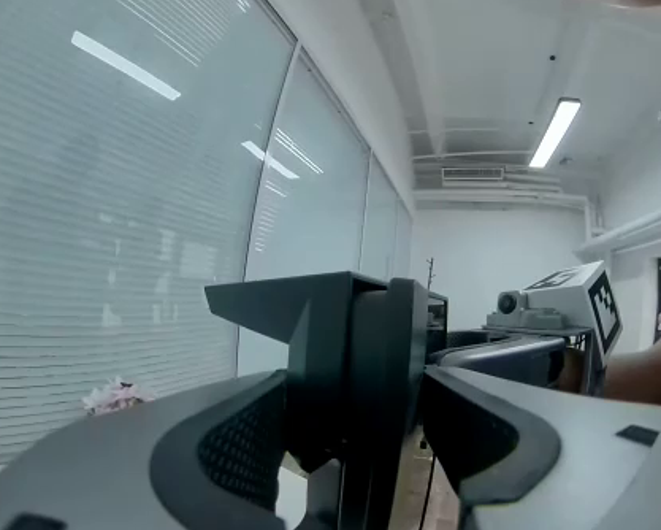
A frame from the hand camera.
Tell me if the spot at pixel <450, 229> is beyond 6.4 m from the camera. Return a boolean.
False
Using depth, how far is the black telephone @ <362, 367> from the spot at pixel <319, 134>?
1.33 m.
Depth of the black telephone @ <362, 367> from the viewer?
0.09 m.
Guess how far the spot at pixel <460, 81> is from the lens.
1.88 m.
Tell me how far into the scene the spot at pixel <485, 291> sits, measured from the camera.
3.05 m.
Estimate how far the spot at pixel <487, 80> lies from the spot at pixel <466, 180> in the physical scene.
1.44 m.
